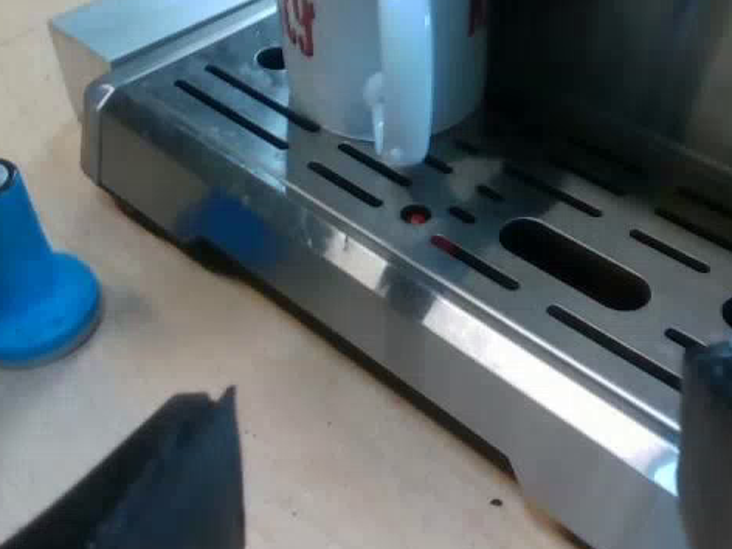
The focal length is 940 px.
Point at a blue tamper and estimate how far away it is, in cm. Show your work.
Position in the image: (19, 281)
Edge pixels: (14, 164), (34, 362)
Apparent span = sqrt((34 - 14)^2 + (362 - 164)^2) = 199 px
Actual span ≈ 7.2 cm
Distance from the camera = focal length * actual span / apparent span = 940 * 7.2 / 199 = 34.0 cm
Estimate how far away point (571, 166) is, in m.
0.35
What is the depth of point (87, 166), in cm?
39.8
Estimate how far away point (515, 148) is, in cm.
36.0
